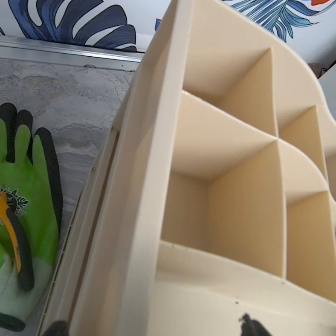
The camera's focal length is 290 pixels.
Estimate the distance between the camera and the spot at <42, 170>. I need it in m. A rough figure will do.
Close to 0.33 meters.
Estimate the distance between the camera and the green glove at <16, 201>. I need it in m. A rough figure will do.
Close to 0.31 meters.
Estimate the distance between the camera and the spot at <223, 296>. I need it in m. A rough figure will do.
Close to 0.13 meters.
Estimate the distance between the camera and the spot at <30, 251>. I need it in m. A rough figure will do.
Close to 0.29 meters.
